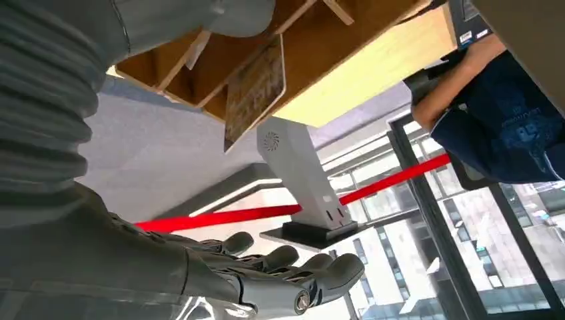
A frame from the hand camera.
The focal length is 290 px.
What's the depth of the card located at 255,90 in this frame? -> 14.4 cm.
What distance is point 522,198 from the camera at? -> 288.2 cm.
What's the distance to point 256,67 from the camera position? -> 15.3 cm.
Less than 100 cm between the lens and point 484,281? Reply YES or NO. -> NO.
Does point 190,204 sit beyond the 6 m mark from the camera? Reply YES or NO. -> NO.
